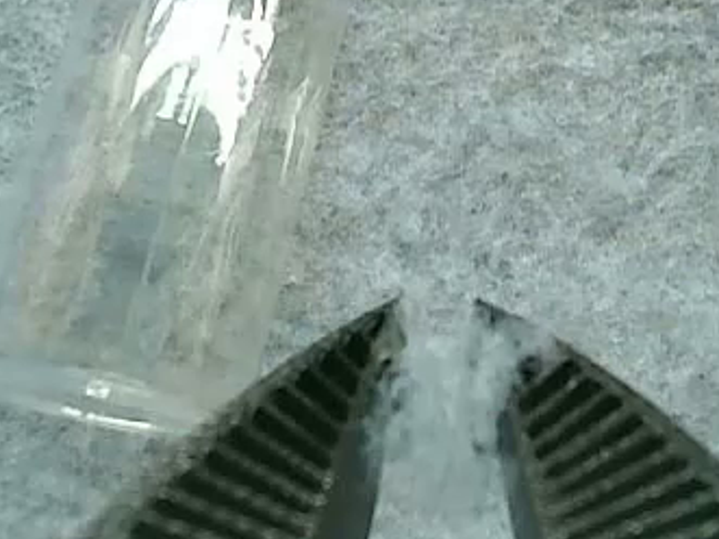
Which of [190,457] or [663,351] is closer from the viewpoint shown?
[190,457]

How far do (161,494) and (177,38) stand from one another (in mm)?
113

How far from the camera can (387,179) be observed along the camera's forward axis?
0.585ft

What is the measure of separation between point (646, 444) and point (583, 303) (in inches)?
2.81

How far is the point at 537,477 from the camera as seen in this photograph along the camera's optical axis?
0.326 ft

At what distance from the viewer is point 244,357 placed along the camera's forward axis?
16.9cm

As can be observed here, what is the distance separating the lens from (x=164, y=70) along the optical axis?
0.611 feet

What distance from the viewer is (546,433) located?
0.346 ft

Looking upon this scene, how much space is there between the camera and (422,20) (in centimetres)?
18.8

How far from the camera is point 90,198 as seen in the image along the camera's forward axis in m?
0.179

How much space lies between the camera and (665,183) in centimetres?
17.6

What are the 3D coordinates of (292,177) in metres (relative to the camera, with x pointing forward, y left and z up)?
(0.179, 0.012, 0.017)

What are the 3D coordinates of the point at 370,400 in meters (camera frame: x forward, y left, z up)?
(0.114, -0.001, -0.015)

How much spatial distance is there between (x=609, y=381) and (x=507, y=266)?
63mm

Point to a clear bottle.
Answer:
[177, 116]

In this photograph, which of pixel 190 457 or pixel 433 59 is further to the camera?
pixel 433 59

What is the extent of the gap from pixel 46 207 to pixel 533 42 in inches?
3.71

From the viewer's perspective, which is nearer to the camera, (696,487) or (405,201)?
(696,487)
